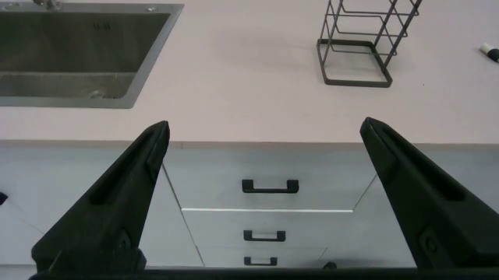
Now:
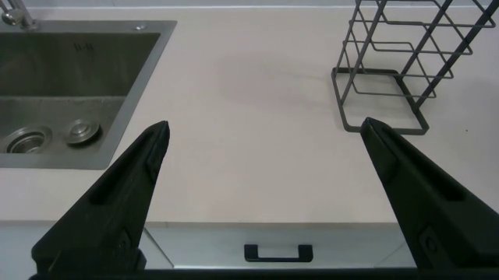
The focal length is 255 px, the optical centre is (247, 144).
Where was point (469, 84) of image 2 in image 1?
[432, 53]
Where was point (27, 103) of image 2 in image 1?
[48, 78]
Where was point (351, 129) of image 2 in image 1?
[330, 82]
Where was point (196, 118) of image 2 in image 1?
[202, 74]
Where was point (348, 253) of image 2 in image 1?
[328, 187]
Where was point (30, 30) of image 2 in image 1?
[55, 10]
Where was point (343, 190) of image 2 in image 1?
[320, 121]
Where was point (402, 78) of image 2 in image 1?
[376, 48]
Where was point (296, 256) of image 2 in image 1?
[285, 187]
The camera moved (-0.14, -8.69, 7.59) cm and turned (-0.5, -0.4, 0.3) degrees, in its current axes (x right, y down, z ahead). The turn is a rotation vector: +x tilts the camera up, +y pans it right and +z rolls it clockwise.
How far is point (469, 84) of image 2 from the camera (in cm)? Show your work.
Match in image 1: (432, 53)
Lens distortion: too large to triangulate
Estimated depth: about 41.8 cm
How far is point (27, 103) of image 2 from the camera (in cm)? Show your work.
Match in image 1: (48, 78)
Lens distortion: small
Corrected for the turn = (48, 78) rotated by (0.5, 0.4, -0.3) degrees = (50, 77)
Shift in y = 77 - 103 = -26 px
Pixels from centre = 77 - 144 = -67 px
Depth = (focal length * move down - pixels from centre * move ahead) / shift = (255 * (-8.69) - (-67) * 7.59) / (-26) = (-2215.95 - (-508.53)) / (-26) = -1707.42 / (-26) = 65.7 cm
